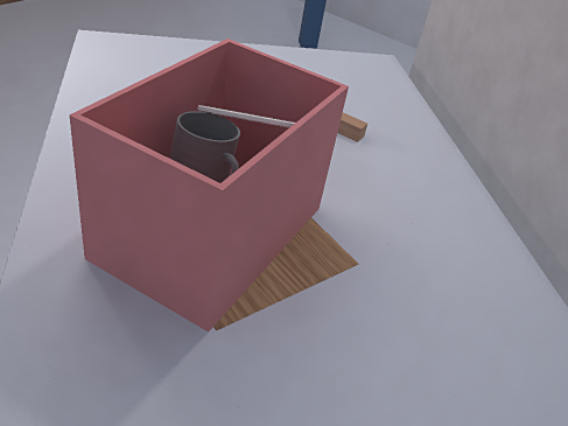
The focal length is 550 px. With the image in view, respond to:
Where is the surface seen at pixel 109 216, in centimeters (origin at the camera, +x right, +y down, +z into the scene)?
(-20.7, 0.4, 65.8)

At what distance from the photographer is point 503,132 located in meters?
1.062

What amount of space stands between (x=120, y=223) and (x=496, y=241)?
0.590 meters

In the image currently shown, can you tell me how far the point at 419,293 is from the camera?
0.781 metres

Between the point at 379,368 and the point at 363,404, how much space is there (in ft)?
0.185

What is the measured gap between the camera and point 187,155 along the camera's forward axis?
69.7cm

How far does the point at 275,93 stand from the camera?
80.8 cm

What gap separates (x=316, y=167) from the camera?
78.1cm

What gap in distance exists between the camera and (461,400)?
0.657 m

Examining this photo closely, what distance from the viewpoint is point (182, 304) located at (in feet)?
2.215

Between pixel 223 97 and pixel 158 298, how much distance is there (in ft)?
1.098

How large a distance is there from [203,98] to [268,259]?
10.02 inches

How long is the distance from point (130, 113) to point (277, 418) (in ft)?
1.291

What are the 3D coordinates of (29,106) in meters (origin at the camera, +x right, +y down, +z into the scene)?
(-1.152, -0.482, 2.520)

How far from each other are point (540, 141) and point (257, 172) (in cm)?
60.3

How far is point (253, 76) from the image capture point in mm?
812

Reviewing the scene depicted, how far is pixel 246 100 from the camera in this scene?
842 mm

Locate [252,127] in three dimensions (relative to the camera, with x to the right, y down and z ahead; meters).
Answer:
(-0.049, -0.133, 0.863)
